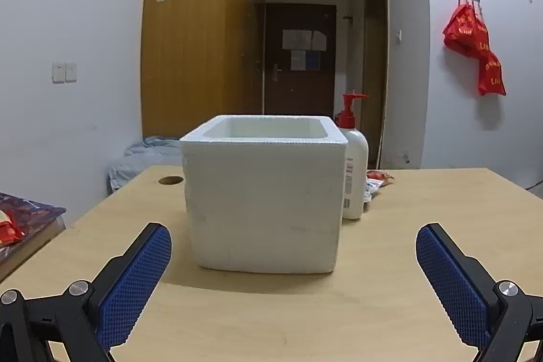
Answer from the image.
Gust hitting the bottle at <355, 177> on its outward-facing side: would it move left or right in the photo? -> Left
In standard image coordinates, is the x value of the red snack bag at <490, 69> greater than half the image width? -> Yes
